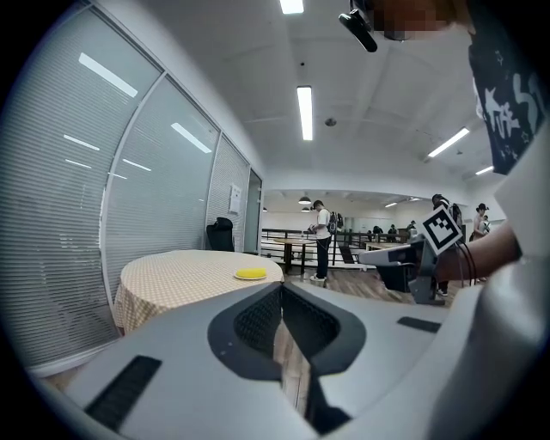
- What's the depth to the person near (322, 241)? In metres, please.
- Approximately 2.46 m
